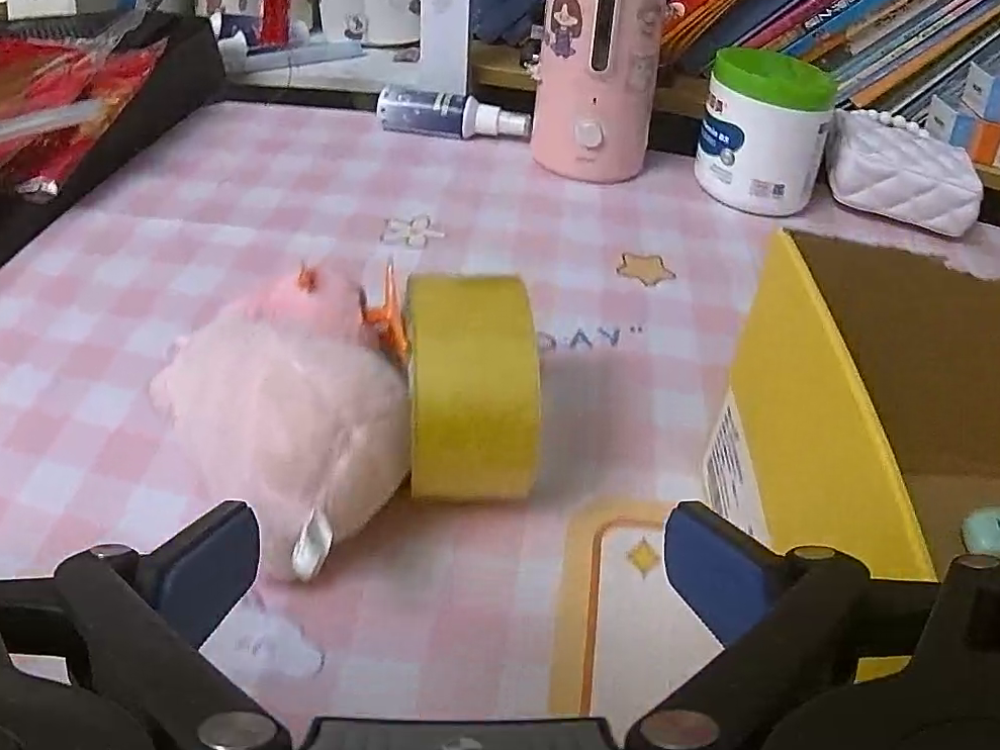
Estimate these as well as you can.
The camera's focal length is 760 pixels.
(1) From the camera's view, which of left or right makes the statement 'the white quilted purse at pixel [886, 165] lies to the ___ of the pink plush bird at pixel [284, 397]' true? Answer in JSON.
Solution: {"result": "right"}
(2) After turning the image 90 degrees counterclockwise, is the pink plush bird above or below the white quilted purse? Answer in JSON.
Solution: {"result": "below"}
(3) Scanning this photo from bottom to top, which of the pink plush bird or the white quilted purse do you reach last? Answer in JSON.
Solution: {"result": "the white quilted purse"}
